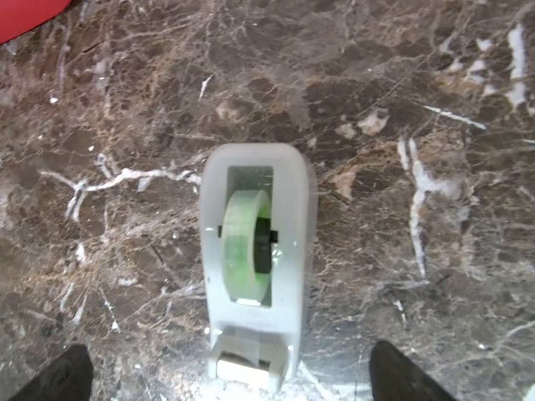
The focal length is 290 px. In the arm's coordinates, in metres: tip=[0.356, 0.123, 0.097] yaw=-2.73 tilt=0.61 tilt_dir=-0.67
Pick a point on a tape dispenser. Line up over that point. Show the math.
Tape dispenser: pixel (259, 252)
Where the gripper would land: (265, 309)
Gap right in the image ≈ 0.002 m
Gap up in the image ≈ 0.029 m
Image right, in the arm's axes = (cos(yaw), sin(yaw)) = (cos(-2.73), sin(-2.73)) = (-0.916, -0.400)
Image up, in the arm's axes = (-sin(yaw), cos(yaw)) = (0.400, -0.916)
Move = gap right × image right + gap up × image up = 0.002 × (-0.916, -0.400) + 0.029 × (0.400, -0.916) = (0.010, -0.027) m
New position = tip + move = (0.356, 0.123) + (0.010, -0.027) = (0.366, 0.096) m
Distance to move = √(0.010² + (-0.027)²) = 0.029 m
Already lined up (within 0.02 m)? 0.029 ≥ 0.02, so no
